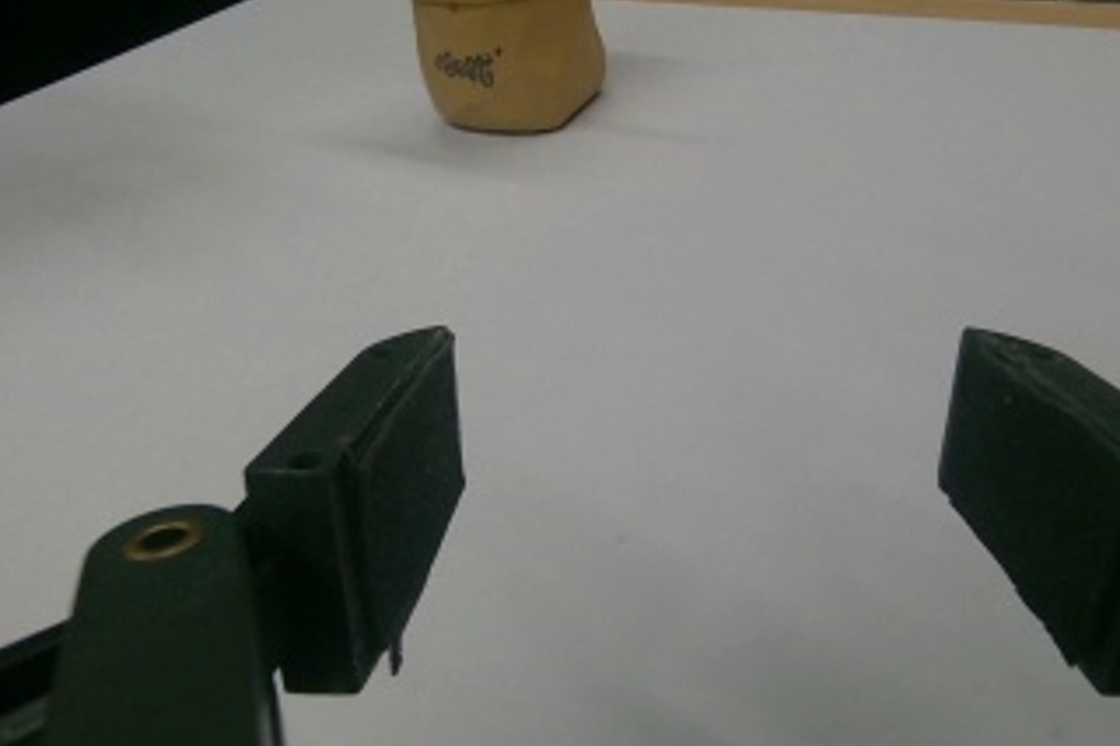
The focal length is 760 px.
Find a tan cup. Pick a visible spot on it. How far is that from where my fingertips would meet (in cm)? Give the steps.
Where the fingertips would meet: pixel (702, 404), depth ≈ 11.2 cm
Tan cup: pixel (502, 1), depth ≈ 30.2 cm
Ahead = object depth - fingertip depth = 30.2 - 11.2 = 19.0 cm
Right of the fingertips ≈ -6.5 cm
Down from the fingertips ≈ -14.9 cm
Distance = √(ahead² + right² + down²) = √(19.0² + (-6.5)² + (-14.9)²) = 25.0 cm
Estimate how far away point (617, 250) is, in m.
0.263
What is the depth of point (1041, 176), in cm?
25.7
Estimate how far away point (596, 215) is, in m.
0.282
